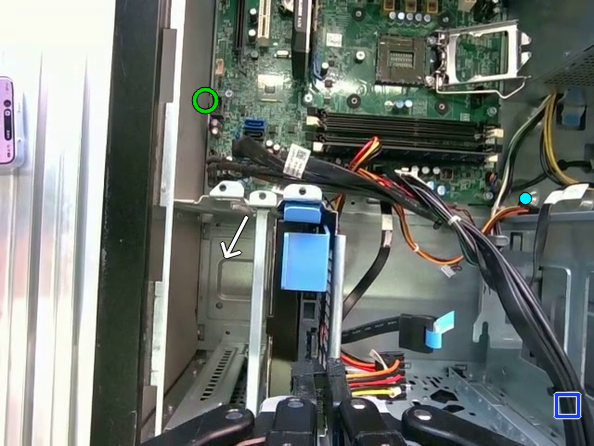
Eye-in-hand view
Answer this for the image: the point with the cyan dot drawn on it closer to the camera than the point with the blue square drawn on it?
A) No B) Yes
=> A)
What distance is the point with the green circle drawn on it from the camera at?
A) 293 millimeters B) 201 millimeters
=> A)
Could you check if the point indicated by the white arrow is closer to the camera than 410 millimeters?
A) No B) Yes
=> B)
